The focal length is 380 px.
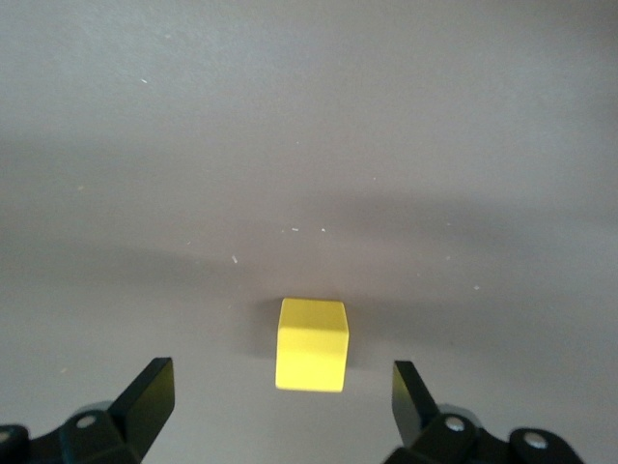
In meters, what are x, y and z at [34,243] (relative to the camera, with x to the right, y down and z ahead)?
(-0.222, 0.008, 0.297)

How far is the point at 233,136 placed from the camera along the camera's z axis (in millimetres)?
268

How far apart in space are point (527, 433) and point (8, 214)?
1.178ft

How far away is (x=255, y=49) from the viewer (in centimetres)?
25.2

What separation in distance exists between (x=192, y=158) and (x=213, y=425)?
0.242 m

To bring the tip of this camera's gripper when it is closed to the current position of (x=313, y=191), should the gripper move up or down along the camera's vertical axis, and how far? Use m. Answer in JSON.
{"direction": "up", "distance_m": 0.091}

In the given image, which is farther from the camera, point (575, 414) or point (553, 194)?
point (575, 414)

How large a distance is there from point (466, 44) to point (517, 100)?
5.2cm

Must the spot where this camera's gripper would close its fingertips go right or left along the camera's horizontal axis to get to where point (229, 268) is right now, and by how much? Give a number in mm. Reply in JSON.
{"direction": "left", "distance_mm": 54}

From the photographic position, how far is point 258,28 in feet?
0.814

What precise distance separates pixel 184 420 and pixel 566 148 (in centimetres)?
38.6

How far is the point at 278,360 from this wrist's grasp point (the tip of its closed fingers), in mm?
103

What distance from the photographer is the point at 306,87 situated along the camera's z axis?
0.845 feet

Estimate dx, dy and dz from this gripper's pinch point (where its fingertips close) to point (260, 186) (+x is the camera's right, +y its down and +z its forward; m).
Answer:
(-0.027, -0.095, 0.114)

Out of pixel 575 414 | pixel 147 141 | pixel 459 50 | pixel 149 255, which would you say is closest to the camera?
pixel 459 50

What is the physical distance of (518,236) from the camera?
0.926 feet

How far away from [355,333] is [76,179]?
0.250m

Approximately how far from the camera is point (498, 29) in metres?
0.243

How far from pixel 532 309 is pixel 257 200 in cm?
23.6

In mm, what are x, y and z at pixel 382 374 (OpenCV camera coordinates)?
(62, 121, 321)

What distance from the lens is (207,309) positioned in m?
0.309

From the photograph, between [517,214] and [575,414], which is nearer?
[517,214]

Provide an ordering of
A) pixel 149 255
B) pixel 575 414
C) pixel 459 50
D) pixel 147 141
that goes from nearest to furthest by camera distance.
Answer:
1. pixel 459 50
2. pixel 147 141
3. pixel 149 255
4. pixel 575 414

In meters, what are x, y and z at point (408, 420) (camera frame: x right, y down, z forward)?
(0.032, 0.062, 0.123)

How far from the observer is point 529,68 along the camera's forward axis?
0.249m

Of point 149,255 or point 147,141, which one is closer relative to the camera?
point 147,141

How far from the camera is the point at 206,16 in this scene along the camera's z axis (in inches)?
9.72
